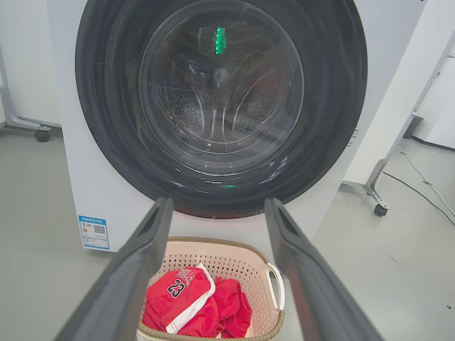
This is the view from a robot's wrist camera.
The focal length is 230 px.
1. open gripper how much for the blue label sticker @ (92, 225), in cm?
I'd put it at 6.5 cm.
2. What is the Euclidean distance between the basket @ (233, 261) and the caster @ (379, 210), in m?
Roughly 0.758 m.
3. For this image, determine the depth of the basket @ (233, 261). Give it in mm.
It's roughly 557 mm from the lens.
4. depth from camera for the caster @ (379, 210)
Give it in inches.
Approximately 38.1 in.
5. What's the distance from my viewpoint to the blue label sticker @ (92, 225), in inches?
21.5 in from the camera.
